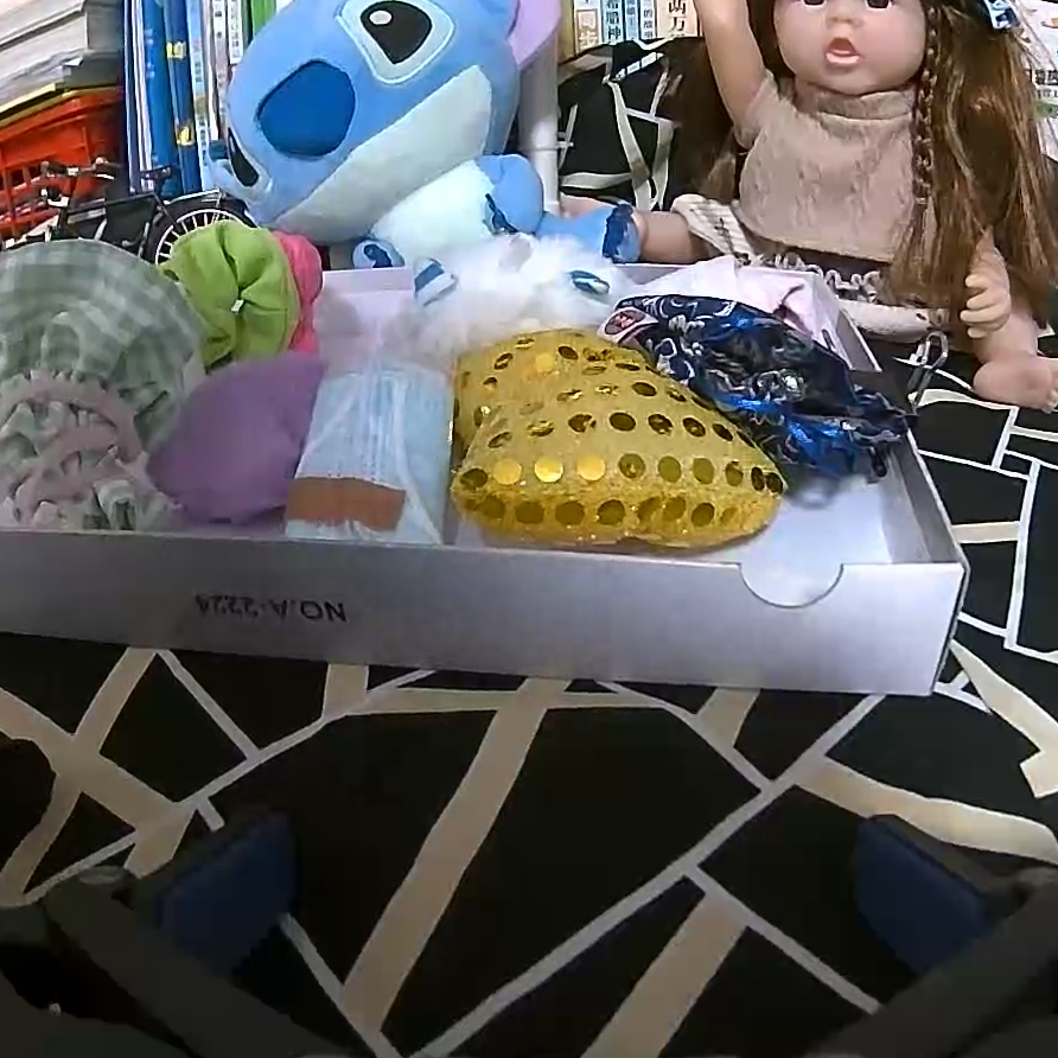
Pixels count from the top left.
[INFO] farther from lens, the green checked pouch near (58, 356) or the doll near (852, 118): doll
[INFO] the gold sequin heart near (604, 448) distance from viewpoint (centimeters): 19
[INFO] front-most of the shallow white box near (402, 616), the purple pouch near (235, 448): shallow white box
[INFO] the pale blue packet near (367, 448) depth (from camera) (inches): 9
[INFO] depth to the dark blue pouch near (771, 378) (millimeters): 203
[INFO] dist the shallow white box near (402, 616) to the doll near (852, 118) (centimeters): 30
